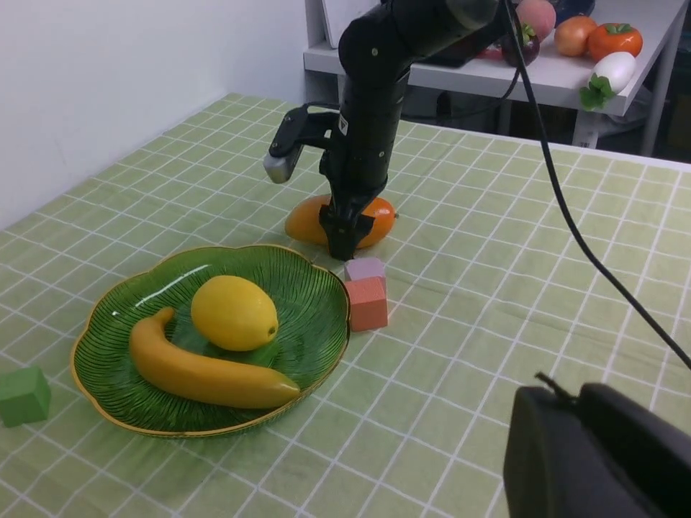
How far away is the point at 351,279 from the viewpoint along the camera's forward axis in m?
0.592

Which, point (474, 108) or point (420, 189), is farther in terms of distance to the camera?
point (474, 108)

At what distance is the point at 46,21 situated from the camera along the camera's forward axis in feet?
2.319

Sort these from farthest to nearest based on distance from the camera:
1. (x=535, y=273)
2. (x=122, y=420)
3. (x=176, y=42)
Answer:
(x=176, y=42) > (x=535, y=273) > (x=122, y=420)

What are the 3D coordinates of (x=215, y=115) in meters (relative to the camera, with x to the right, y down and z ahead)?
(-0.191, -0.211, 0.950)

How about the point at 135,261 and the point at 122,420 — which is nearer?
the point at 122,420

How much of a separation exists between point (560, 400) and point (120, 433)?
463 mm

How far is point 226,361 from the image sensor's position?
1.720ft

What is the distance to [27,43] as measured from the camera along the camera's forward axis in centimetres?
69.8

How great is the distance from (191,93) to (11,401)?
551 mm

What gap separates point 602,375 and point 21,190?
644mm

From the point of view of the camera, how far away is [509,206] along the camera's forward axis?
2.406ft

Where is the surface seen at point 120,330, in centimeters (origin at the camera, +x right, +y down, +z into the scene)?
(-20.2, 6.4, 57.3)

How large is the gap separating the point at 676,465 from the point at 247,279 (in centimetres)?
55.5

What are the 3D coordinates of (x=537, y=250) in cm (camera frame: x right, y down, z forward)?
(19.4, -0.9, 67.2)

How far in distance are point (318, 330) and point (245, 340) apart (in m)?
0.066

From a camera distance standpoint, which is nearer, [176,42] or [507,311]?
[507,311]

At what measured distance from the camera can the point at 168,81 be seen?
0.880 metres

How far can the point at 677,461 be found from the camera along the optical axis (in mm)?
89

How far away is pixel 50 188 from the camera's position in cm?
77.5

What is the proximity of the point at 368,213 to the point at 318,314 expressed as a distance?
13.1cm

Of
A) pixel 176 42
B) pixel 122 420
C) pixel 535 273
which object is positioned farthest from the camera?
pixel 176 42

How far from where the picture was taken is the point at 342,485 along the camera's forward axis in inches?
18.48
